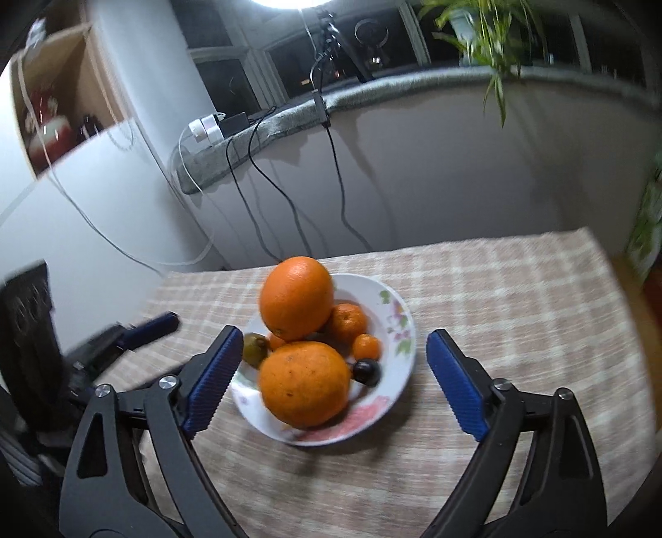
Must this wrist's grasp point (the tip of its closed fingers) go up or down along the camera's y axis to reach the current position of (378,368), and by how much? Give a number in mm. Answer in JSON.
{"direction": "down", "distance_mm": 49}

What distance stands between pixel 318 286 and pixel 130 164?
1.924 ft

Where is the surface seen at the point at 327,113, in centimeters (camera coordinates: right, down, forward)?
(-0.8, -23.5, 35.6)

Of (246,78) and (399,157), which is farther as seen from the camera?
(246,78)

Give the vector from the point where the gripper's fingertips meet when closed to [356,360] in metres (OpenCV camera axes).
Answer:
(0.018, 0.044, 0.067)

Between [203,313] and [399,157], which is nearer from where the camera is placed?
[203,313]

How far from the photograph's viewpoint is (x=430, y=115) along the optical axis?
33.9 cm

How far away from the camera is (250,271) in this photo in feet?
1.335

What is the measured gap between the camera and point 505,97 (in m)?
0.272

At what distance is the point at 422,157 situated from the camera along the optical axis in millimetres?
395

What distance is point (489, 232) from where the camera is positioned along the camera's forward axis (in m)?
0.453

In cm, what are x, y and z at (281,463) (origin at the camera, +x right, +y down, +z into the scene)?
(-4.4, 17.4, 16.5)

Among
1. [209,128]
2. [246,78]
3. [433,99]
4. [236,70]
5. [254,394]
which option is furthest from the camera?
[246,78]

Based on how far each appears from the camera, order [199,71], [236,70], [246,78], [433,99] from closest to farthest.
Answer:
[433,99], [199,71], [236,70], [246,78]

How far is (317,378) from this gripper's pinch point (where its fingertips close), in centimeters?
5.6

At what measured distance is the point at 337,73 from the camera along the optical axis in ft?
3.102

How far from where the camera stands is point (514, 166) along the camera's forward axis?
348 millimetres

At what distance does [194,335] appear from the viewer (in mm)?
335

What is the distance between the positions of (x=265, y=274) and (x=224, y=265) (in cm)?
41.3

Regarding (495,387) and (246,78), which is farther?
(246,78)

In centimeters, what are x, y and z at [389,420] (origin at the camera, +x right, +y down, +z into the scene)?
(4.6, 12.9, 17.4)

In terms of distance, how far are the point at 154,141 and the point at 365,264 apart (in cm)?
61.6

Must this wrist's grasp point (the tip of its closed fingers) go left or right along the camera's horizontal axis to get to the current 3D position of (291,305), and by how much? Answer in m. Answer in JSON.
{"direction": "left", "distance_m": 0.034}

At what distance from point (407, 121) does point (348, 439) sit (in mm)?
431

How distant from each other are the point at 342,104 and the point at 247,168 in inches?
9.61

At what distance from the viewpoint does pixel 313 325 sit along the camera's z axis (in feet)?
0.674

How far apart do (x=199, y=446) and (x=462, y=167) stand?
0.555 m
